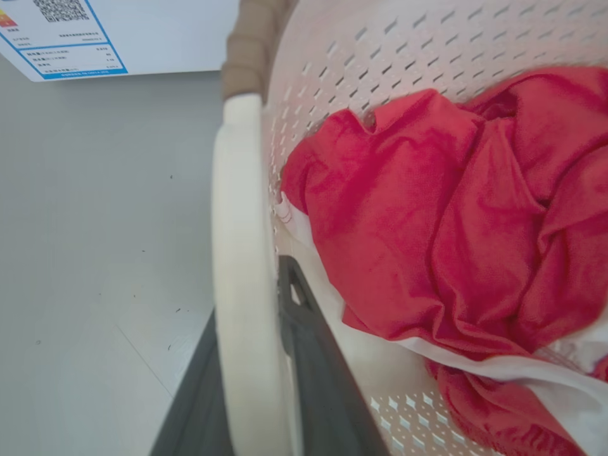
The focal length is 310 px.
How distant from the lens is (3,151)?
218mm

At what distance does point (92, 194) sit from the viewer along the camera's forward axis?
219 mm

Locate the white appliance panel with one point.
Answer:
(171, 38)

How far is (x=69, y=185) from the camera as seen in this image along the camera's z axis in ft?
0.72

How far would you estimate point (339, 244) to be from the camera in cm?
17.4

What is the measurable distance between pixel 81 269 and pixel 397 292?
218 mm

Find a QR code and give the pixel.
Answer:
(61, 9)

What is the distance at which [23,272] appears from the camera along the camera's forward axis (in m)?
0.21

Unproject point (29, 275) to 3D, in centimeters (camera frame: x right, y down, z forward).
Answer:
(-20.8, 3.5, 21.0)

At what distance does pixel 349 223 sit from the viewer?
177 millimetres

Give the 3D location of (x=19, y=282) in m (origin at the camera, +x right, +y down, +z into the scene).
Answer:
(-0.216, 0.041, 0.209)

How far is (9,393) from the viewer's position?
20.0cm

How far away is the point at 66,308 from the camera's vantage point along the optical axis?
0.679ft

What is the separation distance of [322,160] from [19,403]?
278 mm

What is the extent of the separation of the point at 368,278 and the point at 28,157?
26.9 centimetres

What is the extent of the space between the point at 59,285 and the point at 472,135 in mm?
290
